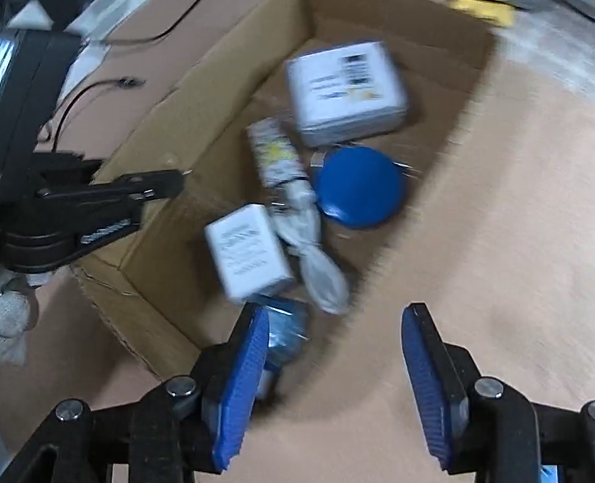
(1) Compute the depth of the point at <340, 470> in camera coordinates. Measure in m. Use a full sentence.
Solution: The point at <340, 470> has a depth from the camera of 0.188 metres.
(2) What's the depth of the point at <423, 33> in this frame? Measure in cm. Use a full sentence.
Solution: Seen from the camera, the point at <423, 33> lies at a depth of 23.0 centimetres.
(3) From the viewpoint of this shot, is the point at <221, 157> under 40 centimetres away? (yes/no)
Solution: Yes.
